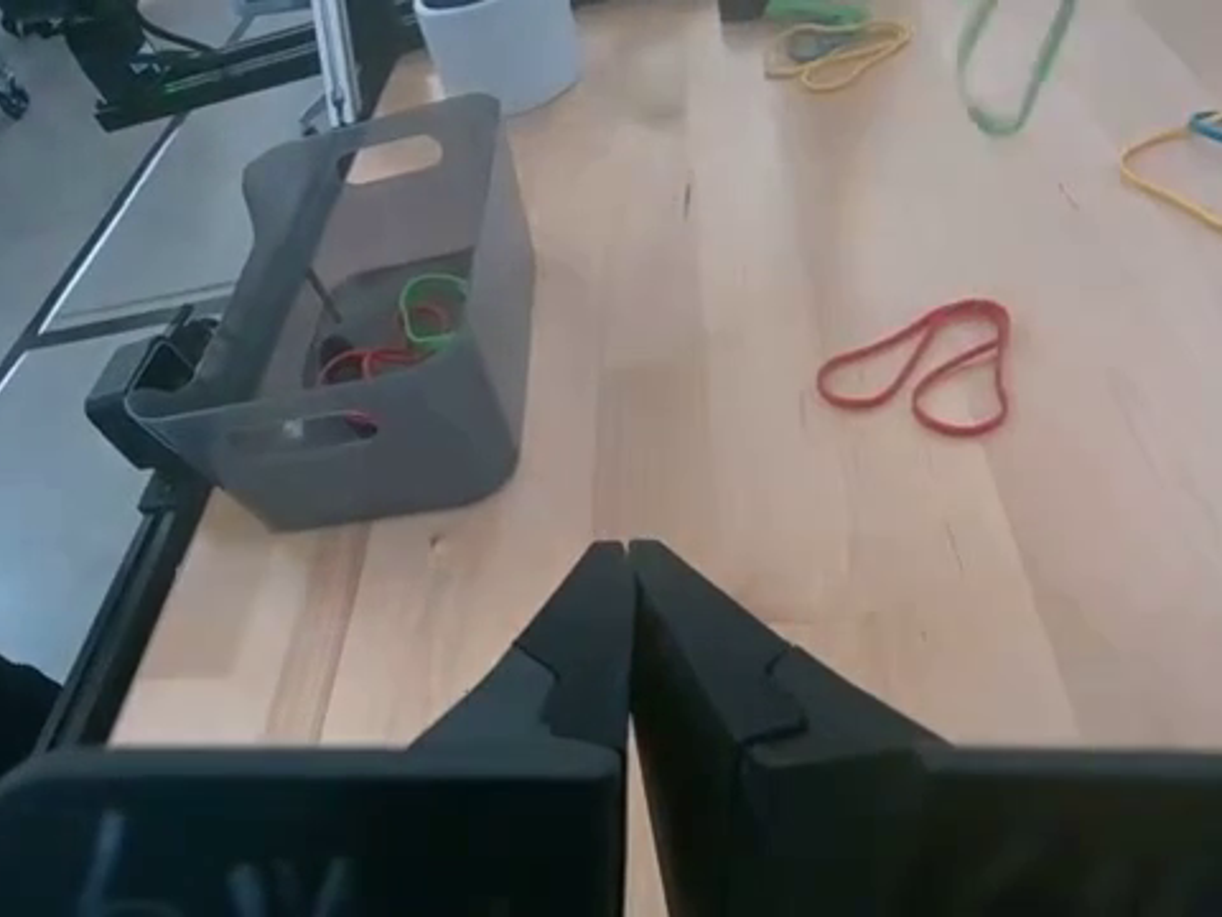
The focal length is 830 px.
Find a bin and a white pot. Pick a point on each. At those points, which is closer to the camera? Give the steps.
Bin: at (337, 436), depth ≈ 30.2 cm
White pot: at (502, 42), depth ≈ 51.0 cm
Compare the depths: 30.2 < 51.0
Answer: bin
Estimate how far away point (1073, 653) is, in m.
0.232
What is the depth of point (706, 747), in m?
0.074
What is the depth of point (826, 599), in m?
0.264
